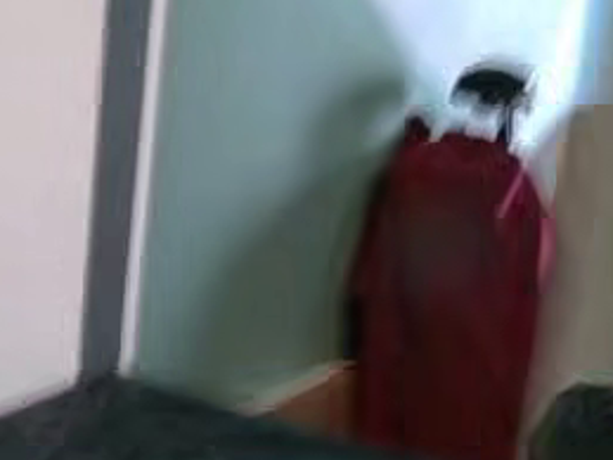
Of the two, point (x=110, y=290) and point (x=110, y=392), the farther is point (x=110, y=290).
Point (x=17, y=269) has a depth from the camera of 81.5 centimetres.
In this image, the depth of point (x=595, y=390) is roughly 9.7 centimetres.
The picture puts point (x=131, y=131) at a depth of 91.0 centimetres.
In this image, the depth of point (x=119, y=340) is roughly 94.0 centimetres.
